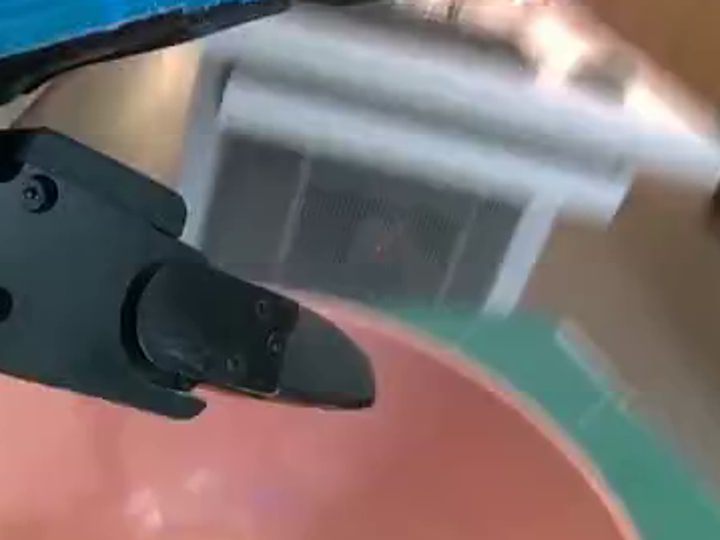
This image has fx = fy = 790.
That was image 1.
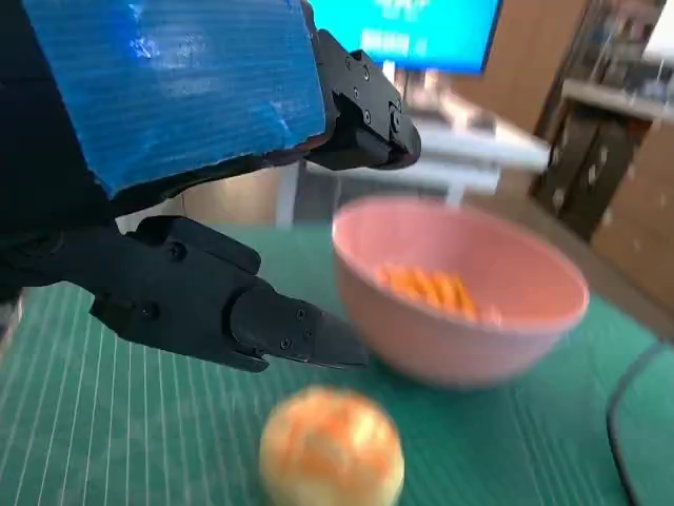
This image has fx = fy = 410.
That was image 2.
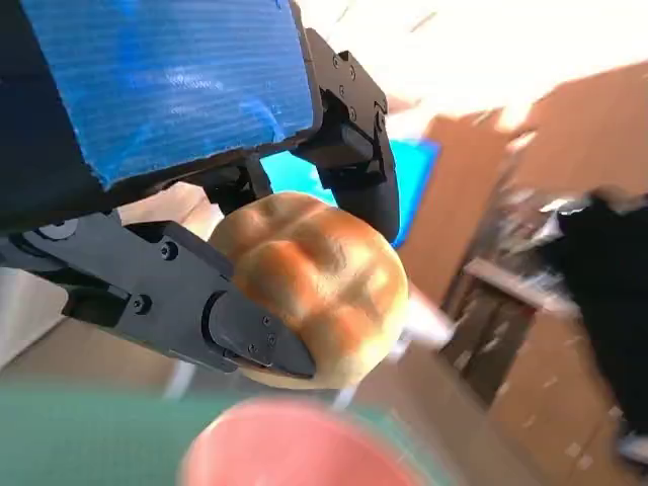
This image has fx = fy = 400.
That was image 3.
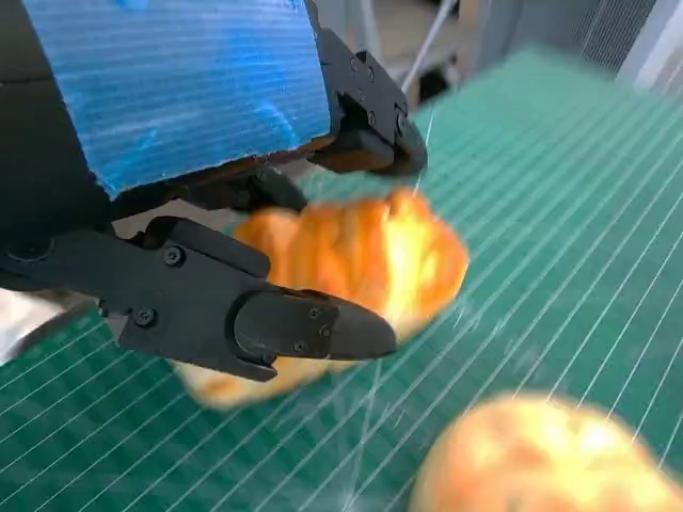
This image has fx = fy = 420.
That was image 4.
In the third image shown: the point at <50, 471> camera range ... 0.308 m
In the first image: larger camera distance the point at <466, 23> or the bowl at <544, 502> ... the point at <466, 23>
